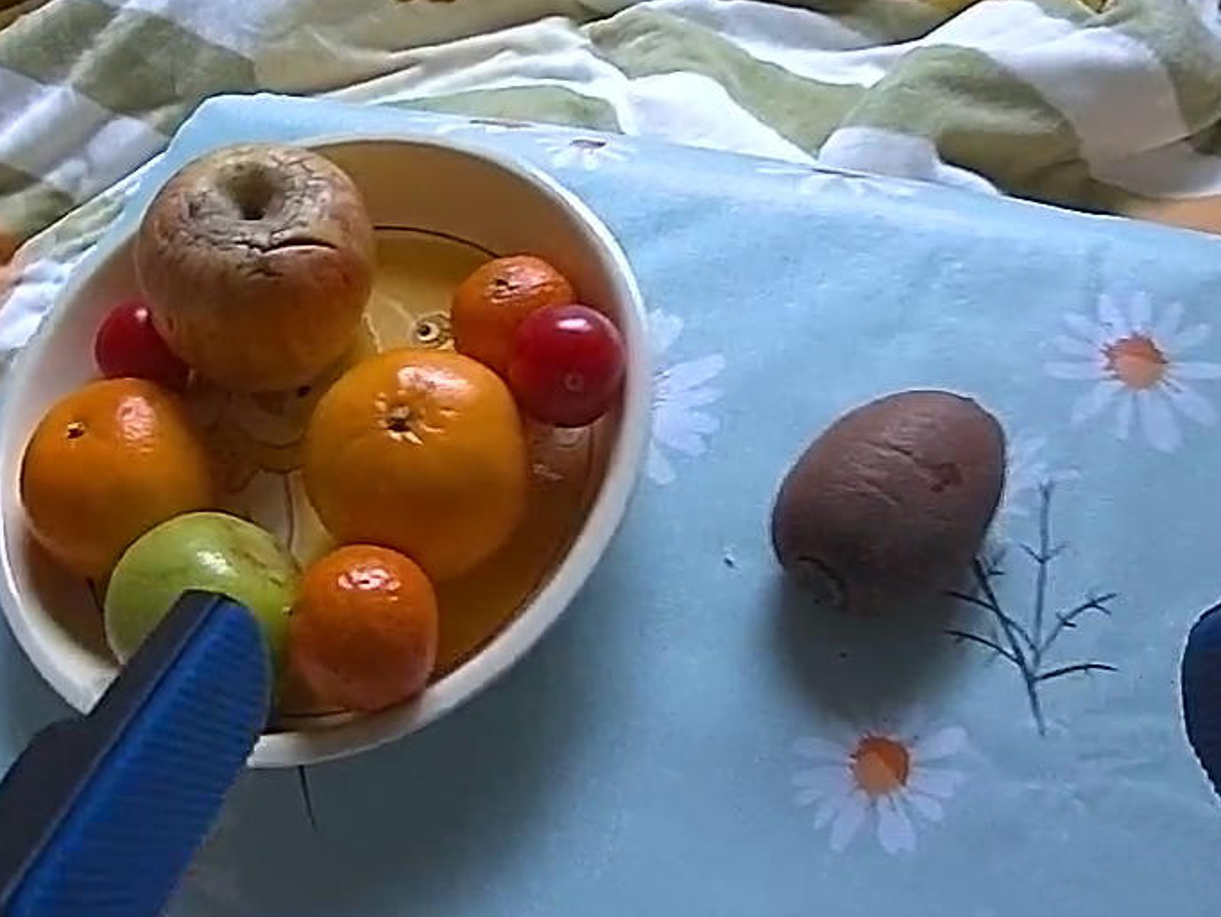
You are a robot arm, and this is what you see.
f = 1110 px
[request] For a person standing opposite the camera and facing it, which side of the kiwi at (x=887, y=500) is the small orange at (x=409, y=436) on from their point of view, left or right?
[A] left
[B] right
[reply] [B] right
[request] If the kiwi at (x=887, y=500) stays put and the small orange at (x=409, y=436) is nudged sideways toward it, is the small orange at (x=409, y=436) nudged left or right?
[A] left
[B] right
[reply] [B] right
